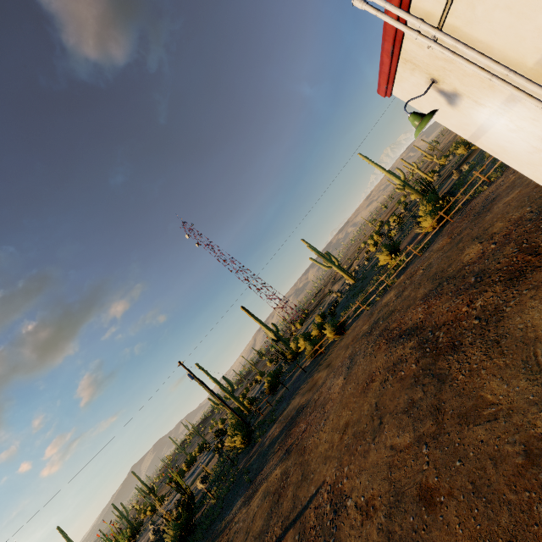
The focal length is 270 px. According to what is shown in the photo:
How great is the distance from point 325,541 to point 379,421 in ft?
9.70

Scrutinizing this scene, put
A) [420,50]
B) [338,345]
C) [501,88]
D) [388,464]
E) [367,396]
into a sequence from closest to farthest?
1. [501,88]
2. [420,50]
3. [388,464]
4. [367,396]
5. [338,345]

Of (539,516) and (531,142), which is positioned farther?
(531,142)

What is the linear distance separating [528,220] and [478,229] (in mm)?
3031

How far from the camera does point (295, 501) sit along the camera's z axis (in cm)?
852

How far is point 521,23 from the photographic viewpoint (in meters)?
2.37

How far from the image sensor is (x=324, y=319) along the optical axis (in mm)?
36219

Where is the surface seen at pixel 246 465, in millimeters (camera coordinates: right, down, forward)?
(-1597, 12428, 17328)

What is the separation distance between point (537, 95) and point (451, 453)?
5.51 metres

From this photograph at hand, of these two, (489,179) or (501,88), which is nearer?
(501,88)

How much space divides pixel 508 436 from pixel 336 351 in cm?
1467

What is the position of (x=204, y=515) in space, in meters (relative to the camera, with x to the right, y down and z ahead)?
(-4.12, 15.14, 16.80)

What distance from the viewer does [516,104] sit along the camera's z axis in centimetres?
328

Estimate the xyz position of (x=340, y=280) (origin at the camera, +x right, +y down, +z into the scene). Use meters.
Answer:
(20.33, 2.83, 78.88)

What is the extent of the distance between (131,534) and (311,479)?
2720 inches

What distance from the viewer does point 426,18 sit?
297 centimetres

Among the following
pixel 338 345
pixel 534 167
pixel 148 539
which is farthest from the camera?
pixel 148 539

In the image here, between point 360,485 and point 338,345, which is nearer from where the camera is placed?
point 360,485

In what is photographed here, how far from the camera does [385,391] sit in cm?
831

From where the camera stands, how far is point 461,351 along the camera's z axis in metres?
6.54

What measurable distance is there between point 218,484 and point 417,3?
1005 inches

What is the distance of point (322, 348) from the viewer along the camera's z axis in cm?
2181

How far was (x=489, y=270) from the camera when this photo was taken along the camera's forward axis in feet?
26.1
